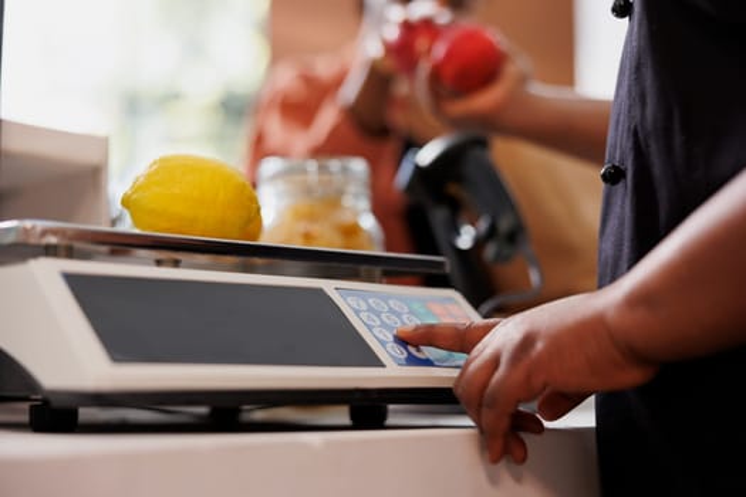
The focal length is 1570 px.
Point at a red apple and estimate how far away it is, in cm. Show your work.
Pixel: (465, 58)
Endpoints: (435, 81), (495, 36)
Apparent size = sqrt((495 - 435)^2 + (81 - 36)^2) = 75 px
Actual size ≈ 7.7 cm
Depth = focal length * actual size / apparent size = 1570 * 7.7 / 75 = 161.2 cm
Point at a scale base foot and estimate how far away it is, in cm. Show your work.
Pixel: (51, 418)
Endpoints: (29, 415), (77, 421)
Apparent size = sqrt((77 - 29)^2 + (421 - 415)^2) = 48 px
Actual size ≈ 2.7 cm
Depth = focal length * actual size / apparent size = 1570 * 2.7 / 48 = 88.3 cm
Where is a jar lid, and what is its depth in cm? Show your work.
Pixel: (314, 168)
Endpoints: (257, 169), (368, 168)
Apparent size = sqrt((368 - 257)^2 + (169 - 168)^2) = 111 px
Actual size ≈ 9.8 cm
Depth = focal length * actual size / apparent size = 1570 * 9.8 / 111 = 138.6 cm
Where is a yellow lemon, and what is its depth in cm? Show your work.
Pixel: (193, 199)
Endpoints: (128, 189), (260, 210)
Apparent size = sqrt((260 - 128)^2 + (210 - 189)^2) = 134 px
Actual size ≈ 8.4 cm
Depth = focal length * actual size / apparent size = 1570 * 8.4 / 134 = 98.4 cm
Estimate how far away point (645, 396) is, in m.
0.920
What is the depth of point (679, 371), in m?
0.903
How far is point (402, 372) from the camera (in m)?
0.912
